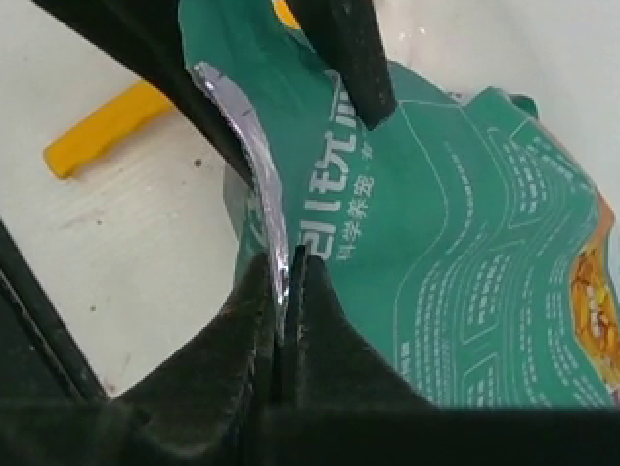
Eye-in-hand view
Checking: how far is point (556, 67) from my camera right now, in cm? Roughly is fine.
Maybe 46 cm.
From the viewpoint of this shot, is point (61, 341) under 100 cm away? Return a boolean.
True
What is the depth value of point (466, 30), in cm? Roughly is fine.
Looks like 46 cm.
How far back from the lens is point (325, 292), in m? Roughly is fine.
Point (325, 292) sits about 0.12 m away.
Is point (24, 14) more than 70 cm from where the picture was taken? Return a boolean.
False
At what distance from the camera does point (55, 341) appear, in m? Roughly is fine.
Roughly 0.49 m from the viewpoint.
